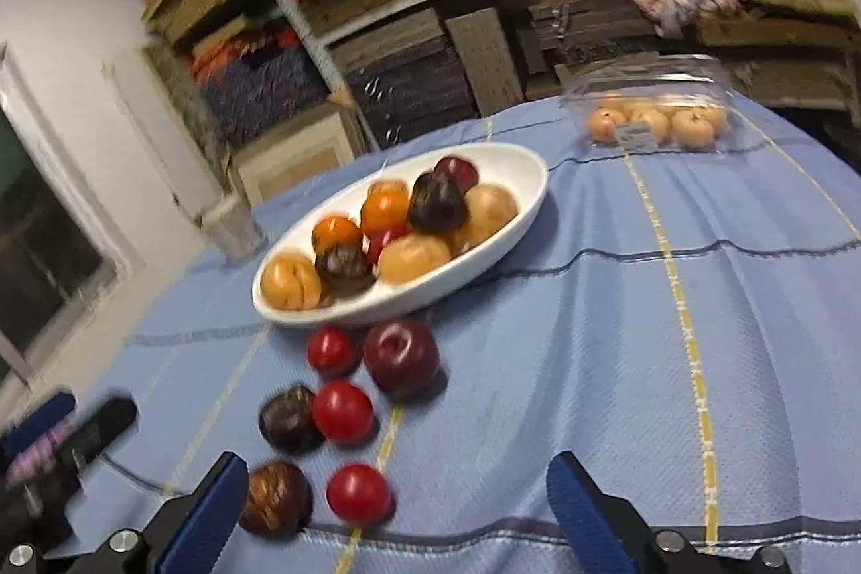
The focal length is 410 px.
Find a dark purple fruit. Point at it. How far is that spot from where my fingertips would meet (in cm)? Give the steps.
Where the fingertips would meet: at (399, 460), depth ≈ 12.9 cm
Dark purple fruit: at (289, 419), depth ≈ 21.1 cm
Ahead = object depth − fingertip depth = 21.1 − 12.9 = 8.2 cm
Right of the fingertips ≈ -5.8 cm
Down from the fingertips ≈ 0.2 cm
Straight-line distance = √(ahead² + right² + down²) = √(8.2² + (-5.8)² + 0.2²) = 10.0 cm
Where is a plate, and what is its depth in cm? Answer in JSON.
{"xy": [508, 166], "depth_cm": 31.9}
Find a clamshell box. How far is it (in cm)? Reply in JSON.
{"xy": [648, 104], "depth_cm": 29.4}
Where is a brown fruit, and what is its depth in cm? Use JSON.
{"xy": [273, 498], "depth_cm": 17.8}
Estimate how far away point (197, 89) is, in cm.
137.1
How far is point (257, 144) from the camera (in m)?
1.387
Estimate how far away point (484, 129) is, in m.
0.499
